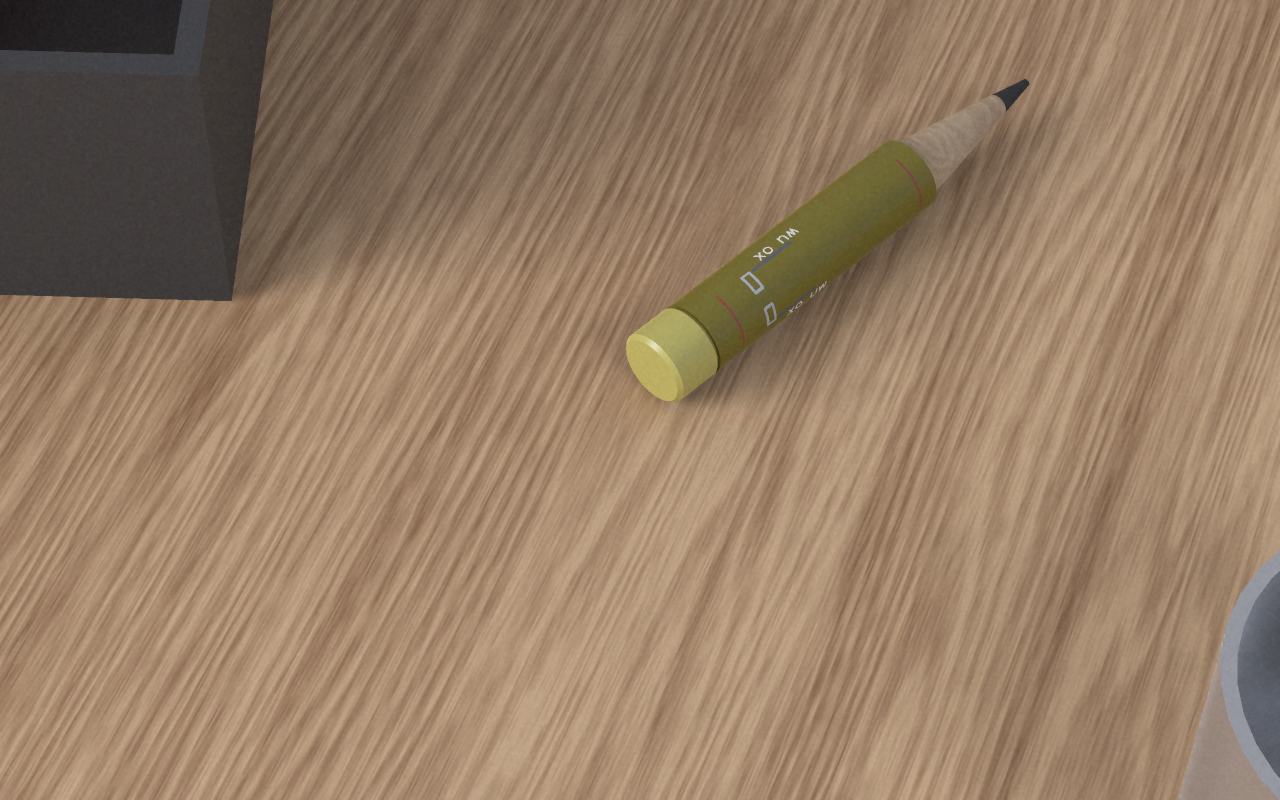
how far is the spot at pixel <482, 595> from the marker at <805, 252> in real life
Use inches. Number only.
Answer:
4.3
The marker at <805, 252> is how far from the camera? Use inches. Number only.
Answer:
28.5
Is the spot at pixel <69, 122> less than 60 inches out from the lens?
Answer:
Yep
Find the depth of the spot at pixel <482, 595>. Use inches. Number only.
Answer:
27.1
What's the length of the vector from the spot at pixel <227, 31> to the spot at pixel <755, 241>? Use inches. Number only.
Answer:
5.0
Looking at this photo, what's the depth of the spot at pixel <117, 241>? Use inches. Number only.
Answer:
28.4
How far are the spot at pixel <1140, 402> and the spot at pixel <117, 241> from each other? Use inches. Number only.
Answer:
9.2
